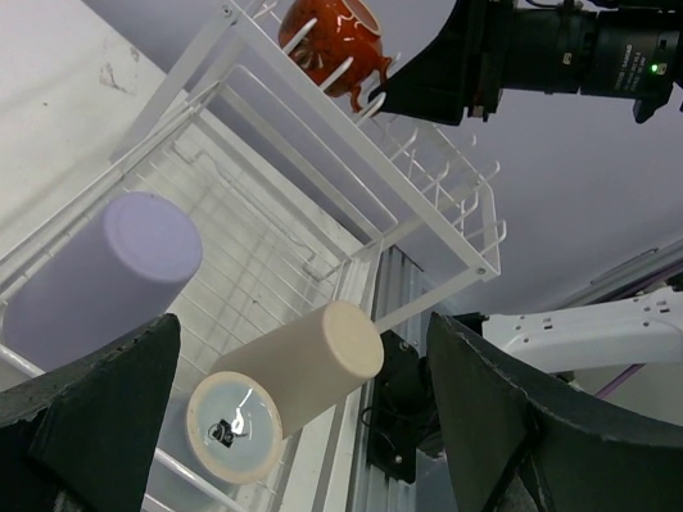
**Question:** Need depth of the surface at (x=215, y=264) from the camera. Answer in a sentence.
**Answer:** The scene depth at the surface at (x=215, y=264) is 544 millimetres.

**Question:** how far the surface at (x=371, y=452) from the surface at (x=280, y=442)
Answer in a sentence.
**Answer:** The straight-line distance between the surface at (x=371, y=452) and the surface at (x=280, y=442) is 276 millimetres.

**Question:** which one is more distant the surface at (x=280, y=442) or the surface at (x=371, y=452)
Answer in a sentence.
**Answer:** Comparing the surface at (x=280, y=442) with the surface at (x=371, y=452), the object at greater depth is the surface at (x=371, y=452).

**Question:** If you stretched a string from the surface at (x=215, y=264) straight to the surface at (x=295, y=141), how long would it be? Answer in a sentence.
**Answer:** The distance from the surface at (x=215, y=264) to the surface at (x=295, y=141) is 287 millimetres.

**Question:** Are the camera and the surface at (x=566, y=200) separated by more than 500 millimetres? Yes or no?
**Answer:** yes

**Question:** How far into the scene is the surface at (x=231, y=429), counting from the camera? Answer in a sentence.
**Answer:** The estimated depth of the surface at (x=231, y=429) from the camera is 295 millimetres.

